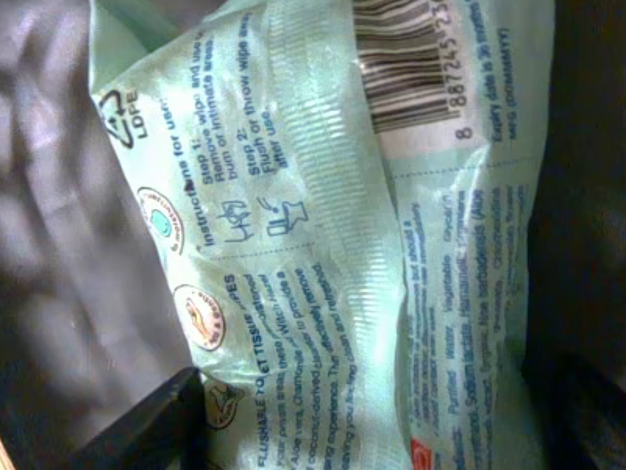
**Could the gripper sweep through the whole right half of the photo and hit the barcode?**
yes

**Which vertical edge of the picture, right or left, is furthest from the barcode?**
left

